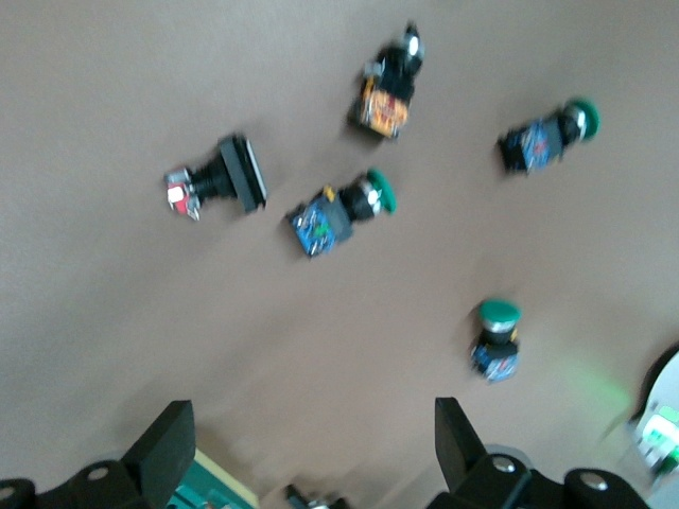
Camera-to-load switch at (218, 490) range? 33.6 cm
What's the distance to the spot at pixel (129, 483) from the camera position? 10.0 cm
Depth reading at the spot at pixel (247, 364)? 34.1 cm
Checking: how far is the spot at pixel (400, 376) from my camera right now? 40.1 cm
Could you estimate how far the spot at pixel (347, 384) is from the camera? 38.2 cm
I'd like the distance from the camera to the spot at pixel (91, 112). 25.4 cm
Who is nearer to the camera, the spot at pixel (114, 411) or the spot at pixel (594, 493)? the spot at pixel (594, 493)
